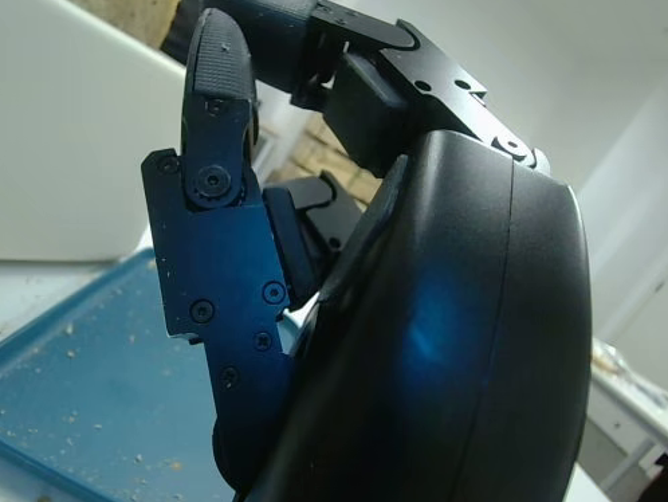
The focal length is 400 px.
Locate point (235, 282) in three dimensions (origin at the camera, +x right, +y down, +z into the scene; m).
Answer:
(-0.018, 0.006, 0.073)

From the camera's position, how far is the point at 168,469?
19.7 cm

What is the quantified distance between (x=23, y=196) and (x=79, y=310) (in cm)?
7.8

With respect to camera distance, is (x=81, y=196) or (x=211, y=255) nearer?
(x=211, y=255)

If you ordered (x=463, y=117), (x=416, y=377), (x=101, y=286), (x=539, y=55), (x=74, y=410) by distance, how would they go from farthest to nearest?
(x=539, y=55) > (x=101, y=286) > (x=74, y=410) > (x=463, y=117) > (x=416, y=377)

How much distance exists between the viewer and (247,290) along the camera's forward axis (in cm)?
7.3

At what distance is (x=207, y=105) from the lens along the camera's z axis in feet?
0.250

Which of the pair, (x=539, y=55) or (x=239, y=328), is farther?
(x=539, y=55)

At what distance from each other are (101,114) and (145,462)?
0.202 m

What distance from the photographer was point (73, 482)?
160 millimetres

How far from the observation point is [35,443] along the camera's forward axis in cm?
16.7

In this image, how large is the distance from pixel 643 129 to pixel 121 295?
3773 millimetres

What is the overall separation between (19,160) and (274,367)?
0.234 metres

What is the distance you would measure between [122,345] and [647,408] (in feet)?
5.675

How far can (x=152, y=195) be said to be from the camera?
7.3 cm

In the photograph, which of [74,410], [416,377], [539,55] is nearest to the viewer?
[416,377]

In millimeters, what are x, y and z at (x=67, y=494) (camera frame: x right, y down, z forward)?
(-108, 99, 160)

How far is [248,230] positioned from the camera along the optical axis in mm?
75

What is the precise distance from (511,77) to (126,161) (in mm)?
3451

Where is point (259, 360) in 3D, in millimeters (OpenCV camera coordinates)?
(-13, 19, 72)

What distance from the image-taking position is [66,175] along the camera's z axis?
0.244 m

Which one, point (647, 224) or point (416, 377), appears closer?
point (416, 377)

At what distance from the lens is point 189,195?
73 millimetres
